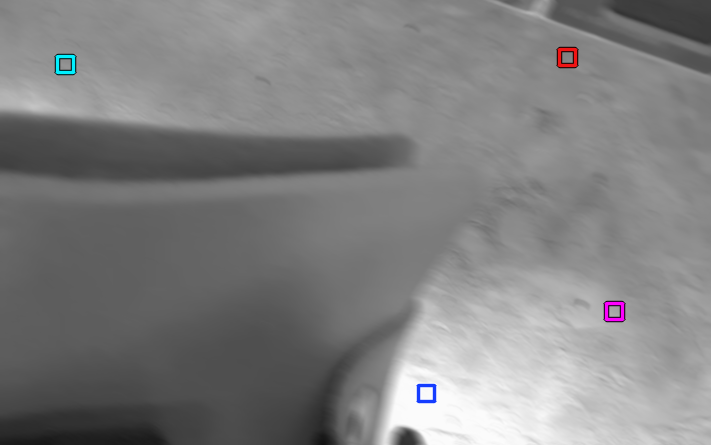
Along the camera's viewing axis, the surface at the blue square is 17 centimeters out.
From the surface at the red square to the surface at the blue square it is 11 centimeters.
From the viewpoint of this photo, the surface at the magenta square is 16 centimeters away.
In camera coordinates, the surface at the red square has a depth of 15 centimeters.
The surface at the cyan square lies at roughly 18 centimeters from the camera.
